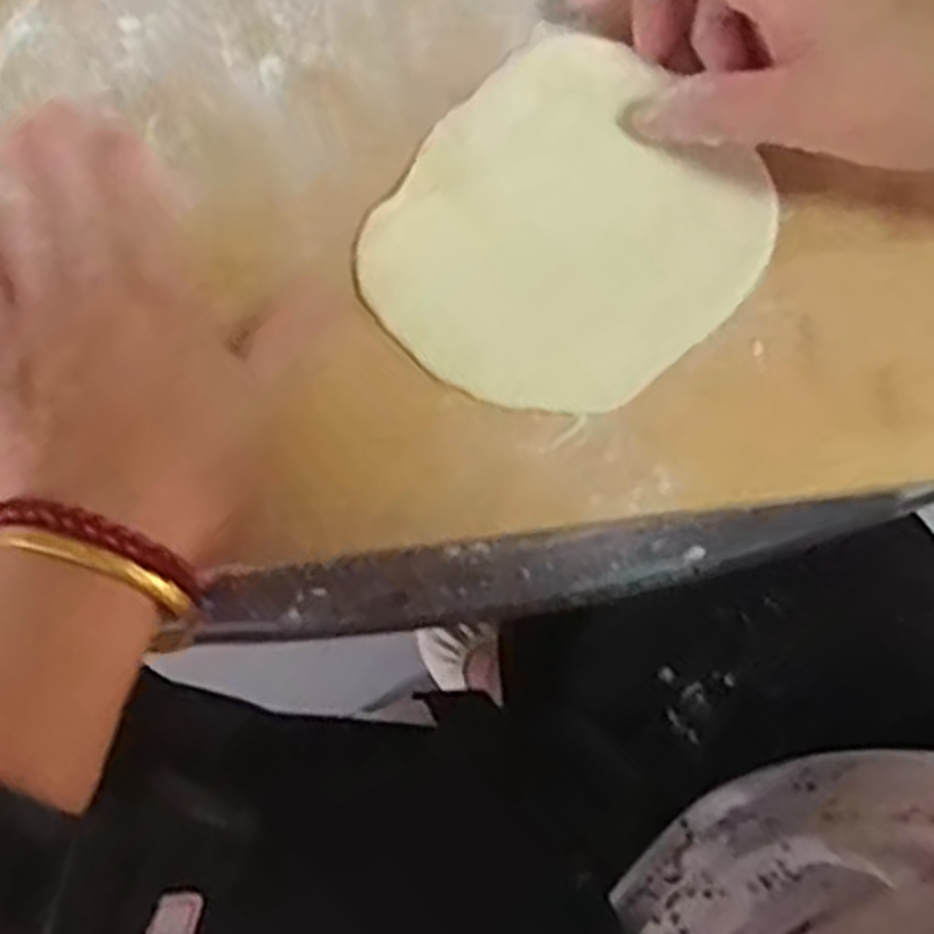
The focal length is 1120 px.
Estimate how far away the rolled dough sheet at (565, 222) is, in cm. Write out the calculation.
Edge pixels: (666, 76), (413, 361)
Physical size: about 12.0 cm
Size in pixels = sqrt((666 - 413)^2 + (361 - 76)^2) = 381 px
Distance from the camera = focal length * physical size / size in pixels = 1120 * 12.0 / 381 = 35.3 cm
